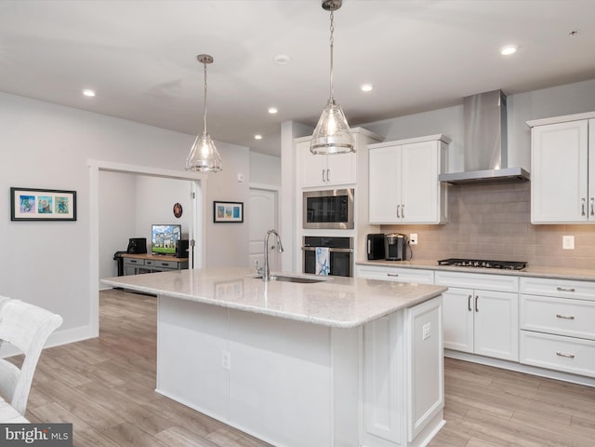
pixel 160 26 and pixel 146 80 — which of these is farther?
pixel 146 80

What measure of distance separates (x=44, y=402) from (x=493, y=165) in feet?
13.8

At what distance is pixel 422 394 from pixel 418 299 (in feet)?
1.87

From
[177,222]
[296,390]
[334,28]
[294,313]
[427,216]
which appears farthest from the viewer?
[177,222]

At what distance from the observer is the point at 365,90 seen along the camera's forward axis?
368 cm

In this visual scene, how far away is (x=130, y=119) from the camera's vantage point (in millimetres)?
4707

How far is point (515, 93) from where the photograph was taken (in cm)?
380

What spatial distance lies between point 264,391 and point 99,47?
2.58 meters

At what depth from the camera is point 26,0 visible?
220 centimetres

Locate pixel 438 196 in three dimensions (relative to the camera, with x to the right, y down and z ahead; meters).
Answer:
(1.42, -0.27, 3.97)

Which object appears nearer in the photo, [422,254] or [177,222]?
[422,254]

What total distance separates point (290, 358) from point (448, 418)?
1.23 m

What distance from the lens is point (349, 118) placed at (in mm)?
4641

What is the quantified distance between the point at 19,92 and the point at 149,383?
9.78ft

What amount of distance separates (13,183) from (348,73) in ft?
11.0

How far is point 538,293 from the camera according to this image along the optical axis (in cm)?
323

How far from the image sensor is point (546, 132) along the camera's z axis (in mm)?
3406

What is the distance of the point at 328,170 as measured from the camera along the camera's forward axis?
14.5 feet

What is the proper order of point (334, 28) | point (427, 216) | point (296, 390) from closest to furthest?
point (296, 390)
point (334, 28)
point (427, 216)

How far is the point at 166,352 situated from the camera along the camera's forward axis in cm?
290

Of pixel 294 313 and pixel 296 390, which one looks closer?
pixel 294 313

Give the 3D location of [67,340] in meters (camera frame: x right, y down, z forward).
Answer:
(-2.44, 1.24, 4.18)

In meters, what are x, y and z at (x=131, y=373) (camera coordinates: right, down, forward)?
(-1.41, 1.28, 3.35)
